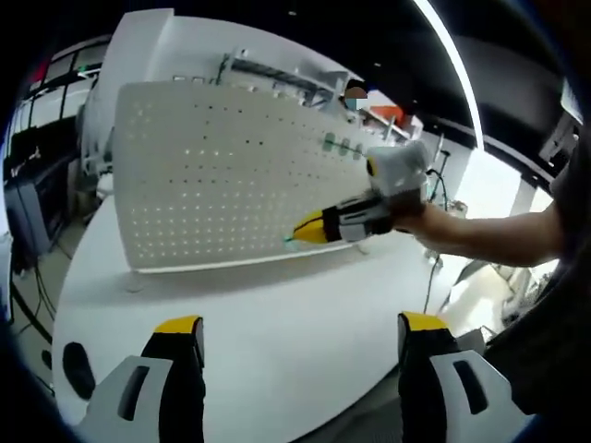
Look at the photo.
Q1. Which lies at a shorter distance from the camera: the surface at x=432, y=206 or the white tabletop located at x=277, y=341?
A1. The surface at x=432, y=206.

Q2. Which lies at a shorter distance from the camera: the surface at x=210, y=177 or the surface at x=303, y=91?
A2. The surface at x=210, y=177.

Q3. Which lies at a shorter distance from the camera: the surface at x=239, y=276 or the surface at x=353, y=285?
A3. The surface at x=239, y=276.

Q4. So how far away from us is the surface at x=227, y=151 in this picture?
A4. 0.308 m.

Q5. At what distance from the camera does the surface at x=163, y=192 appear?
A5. 0.280 m.

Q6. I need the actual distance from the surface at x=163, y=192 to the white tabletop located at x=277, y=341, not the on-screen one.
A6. 0.329 m.

